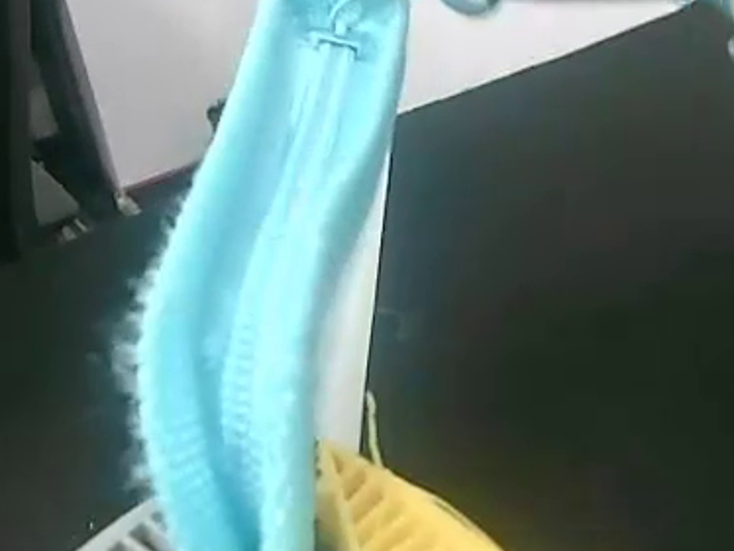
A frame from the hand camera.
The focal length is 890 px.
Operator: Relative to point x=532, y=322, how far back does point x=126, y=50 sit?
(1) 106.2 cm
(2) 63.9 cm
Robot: (1) 106.2 cm
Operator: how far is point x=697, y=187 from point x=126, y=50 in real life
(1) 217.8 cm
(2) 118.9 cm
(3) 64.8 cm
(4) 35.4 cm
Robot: (2) 118.9 cm
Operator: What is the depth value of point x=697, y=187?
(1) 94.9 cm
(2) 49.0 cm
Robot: (2) 49.0 cm
